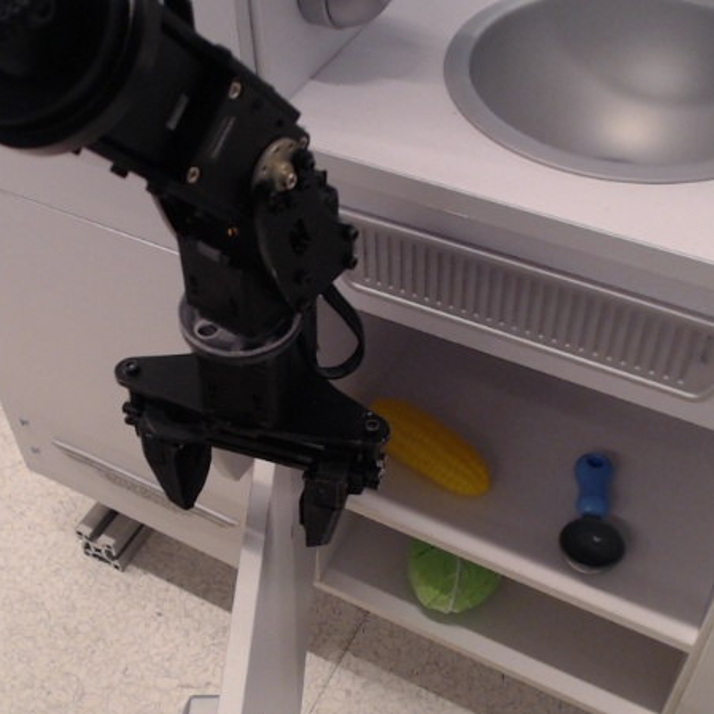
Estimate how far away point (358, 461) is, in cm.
35.0
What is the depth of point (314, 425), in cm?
33.7
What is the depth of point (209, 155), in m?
0.230
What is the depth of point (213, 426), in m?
0.359
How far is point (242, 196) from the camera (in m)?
0.248
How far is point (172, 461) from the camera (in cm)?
36.3
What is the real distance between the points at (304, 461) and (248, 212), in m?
0.124
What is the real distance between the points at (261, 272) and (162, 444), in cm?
10.2
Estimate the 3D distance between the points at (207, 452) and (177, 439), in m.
0.041
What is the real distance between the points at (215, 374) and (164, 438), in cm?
4.7
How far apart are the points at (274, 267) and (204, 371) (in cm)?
6.4
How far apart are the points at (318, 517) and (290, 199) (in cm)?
14.3
